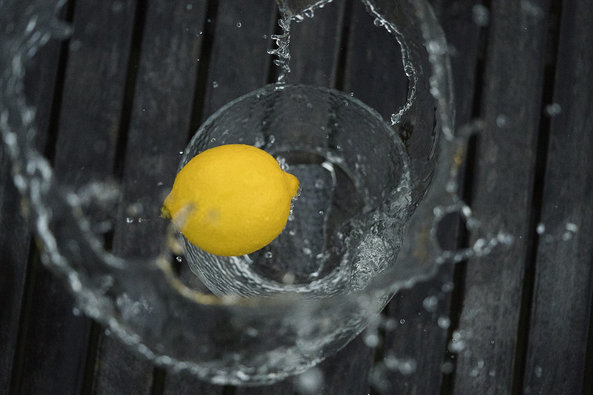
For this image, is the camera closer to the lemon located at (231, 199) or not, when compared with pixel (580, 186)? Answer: yes
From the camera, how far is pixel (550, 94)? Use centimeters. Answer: 63.6 cm
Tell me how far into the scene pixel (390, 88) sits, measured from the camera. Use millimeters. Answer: 602 mm
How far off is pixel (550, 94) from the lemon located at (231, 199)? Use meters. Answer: 0.308 m
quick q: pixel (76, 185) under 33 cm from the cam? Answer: no
